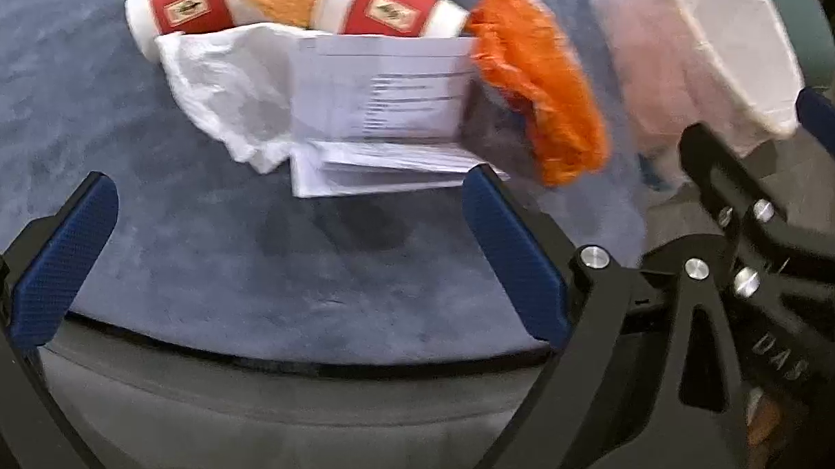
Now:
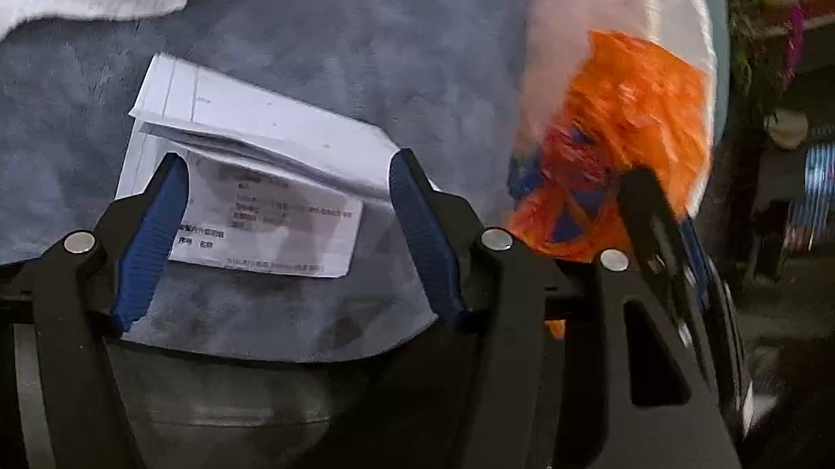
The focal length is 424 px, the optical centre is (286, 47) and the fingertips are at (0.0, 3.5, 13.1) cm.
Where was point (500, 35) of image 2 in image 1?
[593, 72]
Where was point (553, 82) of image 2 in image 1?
[642, 85]
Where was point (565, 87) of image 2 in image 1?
[650, 82]
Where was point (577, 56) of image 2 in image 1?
[647, 56]
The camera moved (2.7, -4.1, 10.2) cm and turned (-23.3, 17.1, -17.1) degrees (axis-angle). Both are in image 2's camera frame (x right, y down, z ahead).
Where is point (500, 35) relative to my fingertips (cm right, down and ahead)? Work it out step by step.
Match in image 1: (593, 72)
Lens distortion: too large to triangulate
Depth ≈ 24.4 cm
Right of the camera ≈ 13.5 cm
Down from the camera ≈ -0.7 cm
From the fingertips = (right, down, depth) − fingertips = (13.5, -0.7, 24.4) − (0.0, 3.5, 13.1) = (13.5, -4.2, 11.3) cm
Between the fingers? no
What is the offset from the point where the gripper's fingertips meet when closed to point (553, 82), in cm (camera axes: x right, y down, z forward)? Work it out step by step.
Match in image 1: (642, 85)
Lens distortion: too large to triangulate
Depth ≈ 23.6 cm
Right of the camera ≈ 17.3 cm
Down from the camera ≈ 2.3 cm
From the fingertips = (right, down, depth) − fingertips = (17.3, 2.3, 23.6) − (0.0, 3.5, 13.1) = (17.3, -1.2, 10.5) cm
Between the fingers? no
